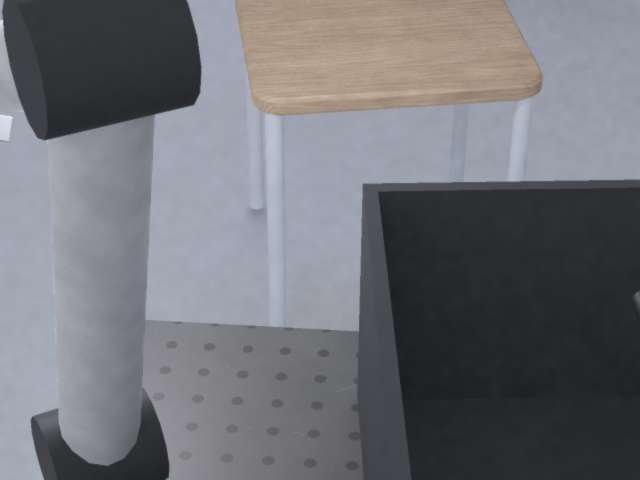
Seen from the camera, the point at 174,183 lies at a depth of 265.2cm.
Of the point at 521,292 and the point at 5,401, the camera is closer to the point at 521,292.
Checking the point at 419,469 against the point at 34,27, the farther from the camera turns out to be the point at 419,469.
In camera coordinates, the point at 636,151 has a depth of 275.0cm.
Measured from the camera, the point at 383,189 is 105.9cm away.
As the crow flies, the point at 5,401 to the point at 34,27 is 158.7cm.
